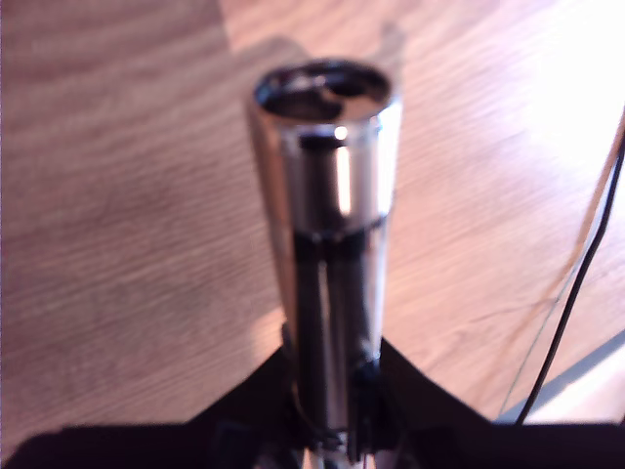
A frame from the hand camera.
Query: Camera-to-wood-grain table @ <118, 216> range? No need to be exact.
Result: roughly 12 cm
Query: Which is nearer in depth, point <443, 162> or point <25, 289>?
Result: point <25, 289>
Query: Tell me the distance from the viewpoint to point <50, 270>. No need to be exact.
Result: roughly 11 cm
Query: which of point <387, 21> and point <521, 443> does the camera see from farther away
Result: point <387, 21>
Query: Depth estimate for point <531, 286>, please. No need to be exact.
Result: roughly 26 cm
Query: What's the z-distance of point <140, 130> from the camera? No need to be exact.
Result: roughly 11 cm
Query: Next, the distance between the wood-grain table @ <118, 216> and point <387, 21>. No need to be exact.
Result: roughly 9 cm
